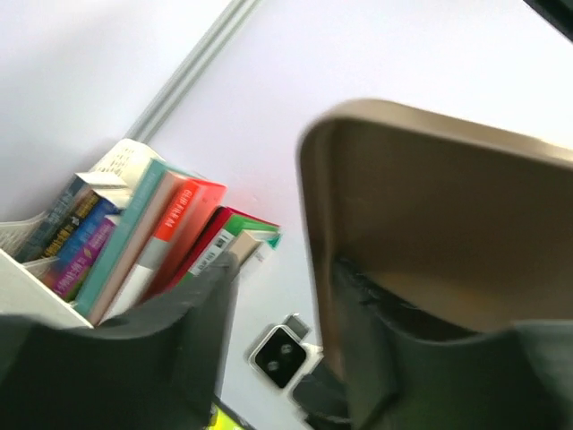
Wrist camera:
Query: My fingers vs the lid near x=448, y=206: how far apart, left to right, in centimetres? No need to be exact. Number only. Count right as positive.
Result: 6
